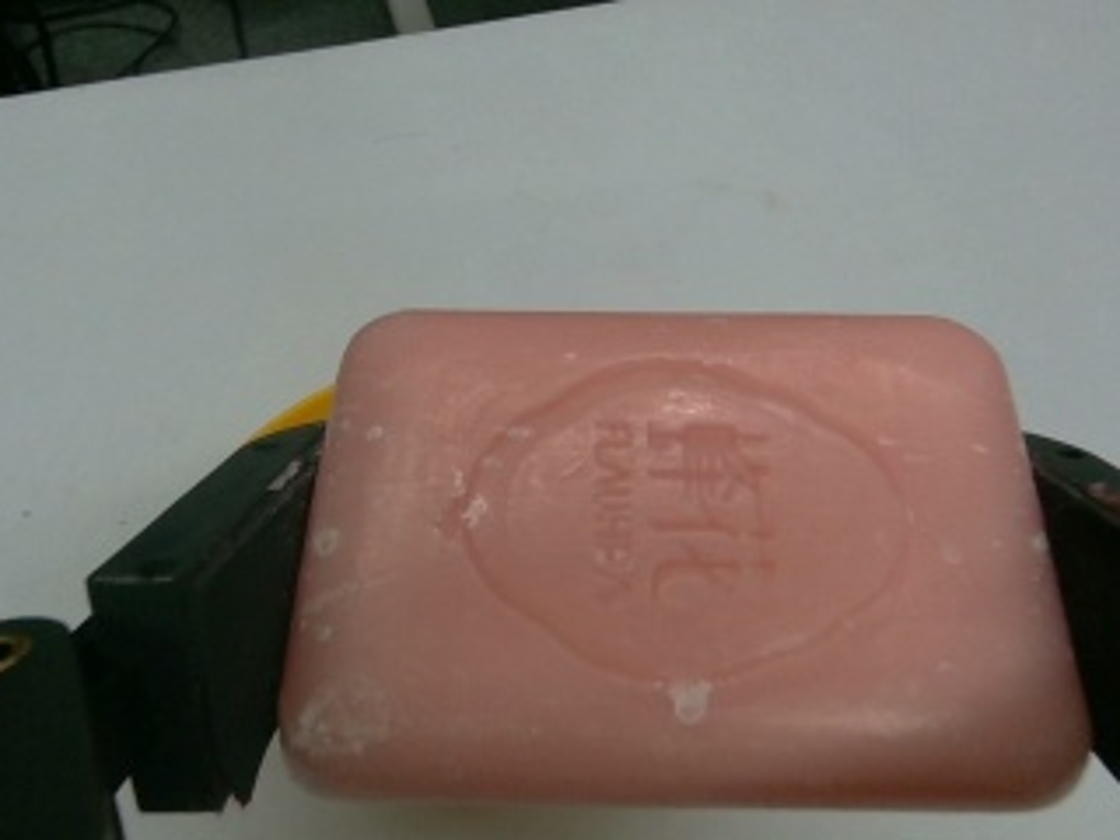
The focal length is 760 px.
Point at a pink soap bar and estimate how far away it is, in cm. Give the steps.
Pixel: (677, 582)
Opposite edges: (305, 552), (1050, 564)
Size in pixels = √((1050 − 305)² + (564 − 552)²) = 745 px
Physical size ≈ 7.3 cm
Distance from the camera = focal length × physical size ÷ size in pixels = 760 × 7.3 ÷ 745 = 7.4 cm
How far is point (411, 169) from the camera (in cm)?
25.4
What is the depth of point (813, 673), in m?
0.068
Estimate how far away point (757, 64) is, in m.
0.294
